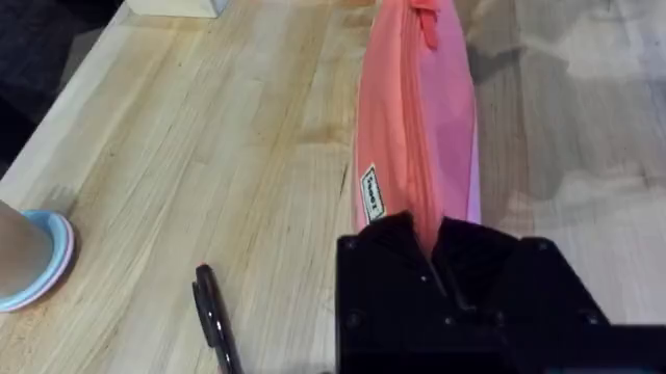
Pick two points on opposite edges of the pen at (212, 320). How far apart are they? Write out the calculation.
Physical size ≈ 1.7 cm
Opposite edges: (201, 324), (227, 317)
Size in the image = sqrt((227 - 201)^2 + (324 - 317)^2) = 27 px
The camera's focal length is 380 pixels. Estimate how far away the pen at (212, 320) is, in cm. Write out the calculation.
Distance = focal length * physical size / size in the image = 380 * 1.7 / 27 = 23.9 cm
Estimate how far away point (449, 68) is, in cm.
23.5
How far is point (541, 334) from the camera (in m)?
0.100
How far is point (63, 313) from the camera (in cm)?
27.2
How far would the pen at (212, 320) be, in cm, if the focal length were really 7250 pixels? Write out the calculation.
Distance = focal length * physical size / size in the image = 7250 * 1.7 / 27 = 456.5 cm
